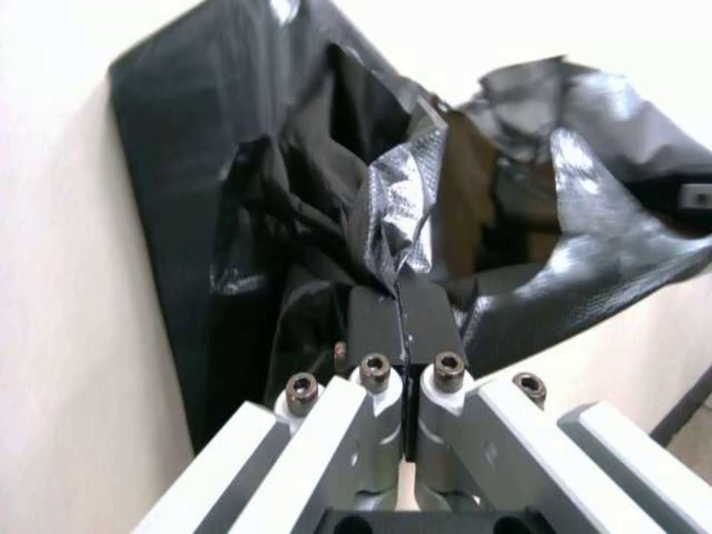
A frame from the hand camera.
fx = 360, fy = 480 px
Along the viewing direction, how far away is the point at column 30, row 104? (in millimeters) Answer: 254 millimeters
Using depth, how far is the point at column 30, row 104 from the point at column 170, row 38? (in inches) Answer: 4.0 inches
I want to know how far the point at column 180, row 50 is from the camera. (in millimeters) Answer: 274 millimeters
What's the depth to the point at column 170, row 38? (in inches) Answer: 10.7 inches
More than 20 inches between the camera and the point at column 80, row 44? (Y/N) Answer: N
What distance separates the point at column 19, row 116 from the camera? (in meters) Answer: 0.252 meters
